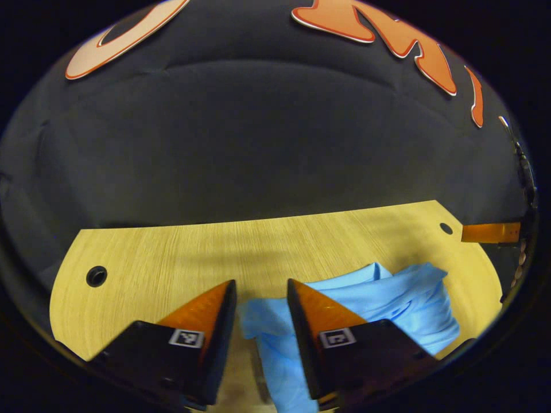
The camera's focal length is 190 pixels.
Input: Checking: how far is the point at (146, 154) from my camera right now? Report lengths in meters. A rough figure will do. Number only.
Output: 0.21
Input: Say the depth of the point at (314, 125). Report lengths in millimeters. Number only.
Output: 233
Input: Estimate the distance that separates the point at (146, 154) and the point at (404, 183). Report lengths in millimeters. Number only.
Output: 514
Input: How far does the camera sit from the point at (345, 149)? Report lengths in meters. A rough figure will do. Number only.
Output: 0.27
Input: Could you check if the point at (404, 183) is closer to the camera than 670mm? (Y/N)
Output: Y
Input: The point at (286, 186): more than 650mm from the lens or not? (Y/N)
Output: N
